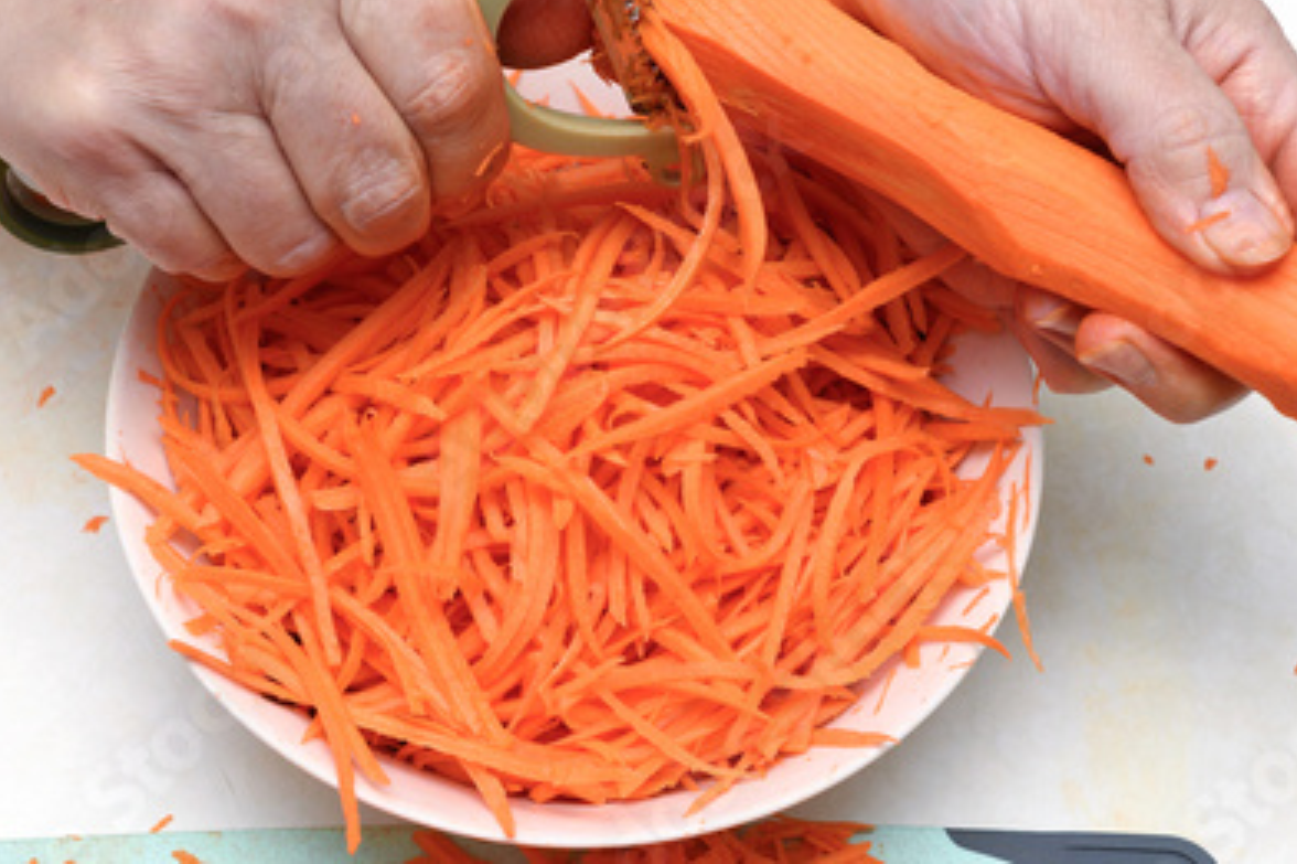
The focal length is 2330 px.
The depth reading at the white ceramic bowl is 453 millimeters.
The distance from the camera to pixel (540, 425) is 471 millimeters.
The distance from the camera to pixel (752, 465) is 488 millimeters.
